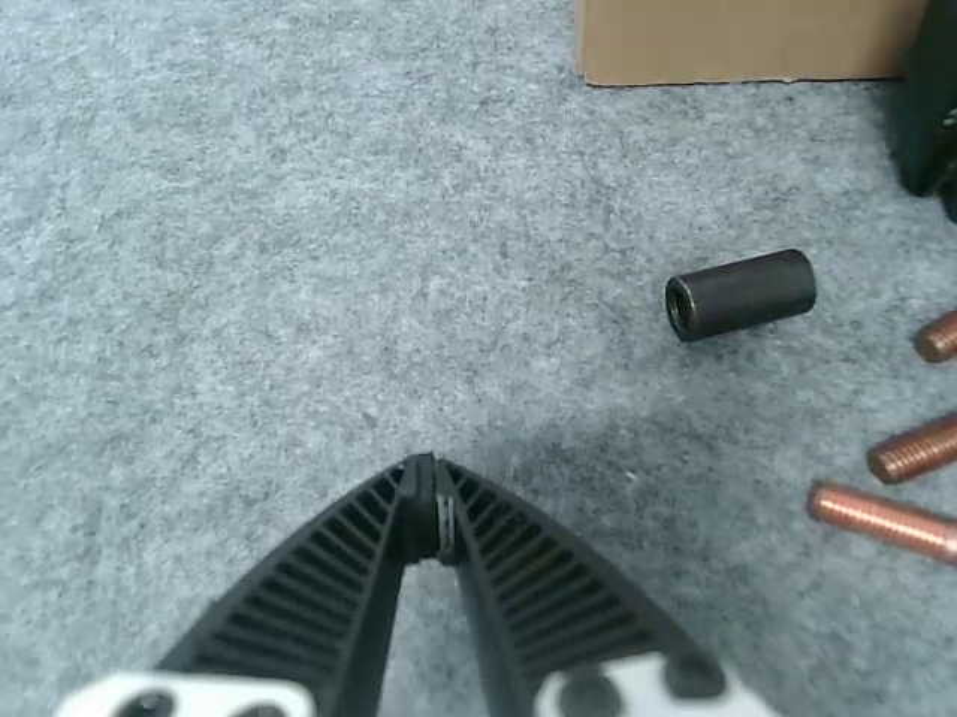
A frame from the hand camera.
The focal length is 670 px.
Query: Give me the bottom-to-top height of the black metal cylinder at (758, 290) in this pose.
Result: 1.7 centimeters
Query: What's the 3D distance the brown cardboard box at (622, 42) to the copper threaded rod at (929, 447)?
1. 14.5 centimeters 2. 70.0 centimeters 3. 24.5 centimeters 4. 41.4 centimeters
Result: 1
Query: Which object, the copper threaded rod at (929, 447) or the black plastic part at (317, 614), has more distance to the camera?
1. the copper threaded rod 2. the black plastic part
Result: 1
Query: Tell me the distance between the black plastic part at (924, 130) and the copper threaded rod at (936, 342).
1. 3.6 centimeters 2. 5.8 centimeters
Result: 2
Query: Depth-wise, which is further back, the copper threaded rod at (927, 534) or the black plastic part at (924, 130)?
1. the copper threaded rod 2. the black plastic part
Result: 2
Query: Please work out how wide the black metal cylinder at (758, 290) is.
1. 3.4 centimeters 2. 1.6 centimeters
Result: 2
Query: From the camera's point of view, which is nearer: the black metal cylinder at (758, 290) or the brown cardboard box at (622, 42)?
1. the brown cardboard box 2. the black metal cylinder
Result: 2
